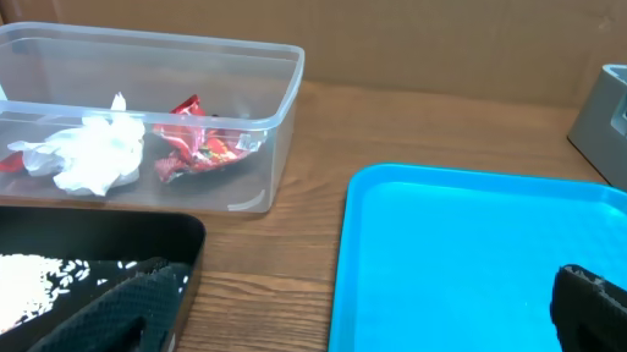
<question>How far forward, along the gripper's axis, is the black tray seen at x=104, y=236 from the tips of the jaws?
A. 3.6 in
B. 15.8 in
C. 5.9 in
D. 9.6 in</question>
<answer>C</answer>
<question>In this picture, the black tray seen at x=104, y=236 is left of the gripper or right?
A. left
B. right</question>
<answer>A</answer>
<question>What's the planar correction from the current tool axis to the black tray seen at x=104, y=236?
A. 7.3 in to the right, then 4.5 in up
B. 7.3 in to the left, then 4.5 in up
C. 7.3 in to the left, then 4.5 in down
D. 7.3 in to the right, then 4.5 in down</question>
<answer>C</answer>
